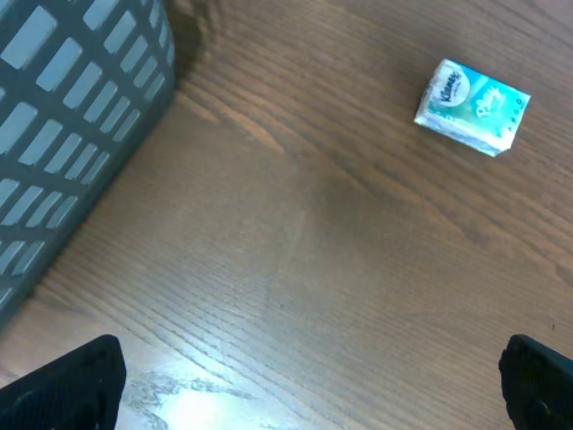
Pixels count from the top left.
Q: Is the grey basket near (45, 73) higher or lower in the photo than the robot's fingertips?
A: higher
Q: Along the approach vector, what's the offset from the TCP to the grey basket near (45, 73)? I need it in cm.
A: 11.7
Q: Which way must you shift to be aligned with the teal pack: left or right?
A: right
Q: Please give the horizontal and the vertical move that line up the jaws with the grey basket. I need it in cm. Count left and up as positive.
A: [11.9, 5.4]
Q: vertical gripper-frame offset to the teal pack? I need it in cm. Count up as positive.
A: 1.5
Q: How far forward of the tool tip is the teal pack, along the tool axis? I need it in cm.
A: 24.3
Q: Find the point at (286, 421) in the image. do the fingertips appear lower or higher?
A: higher
